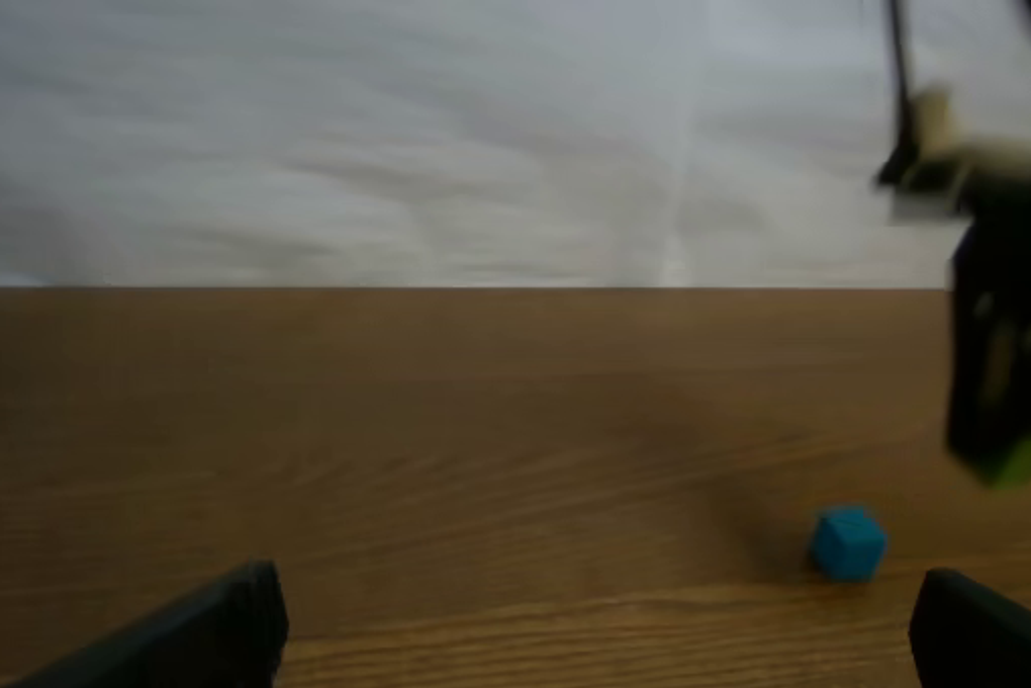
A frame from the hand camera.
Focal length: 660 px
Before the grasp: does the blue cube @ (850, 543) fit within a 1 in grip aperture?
Nope.

